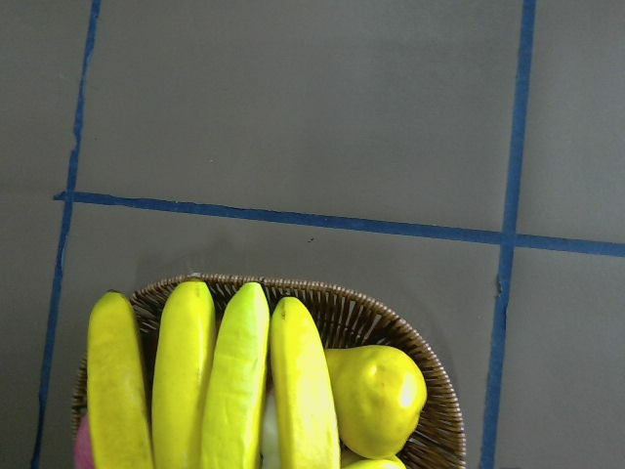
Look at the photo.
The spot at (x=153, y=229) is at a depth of 0.418 m.
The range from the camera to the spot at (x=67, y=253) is 0.434 m.
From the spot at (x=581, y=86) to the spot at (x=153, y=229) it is 0.382 m.
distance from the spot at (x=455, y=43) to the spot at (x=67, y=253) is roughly 0.401 m
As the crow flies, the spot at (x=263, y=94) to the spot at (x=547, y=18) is 0.243 m.
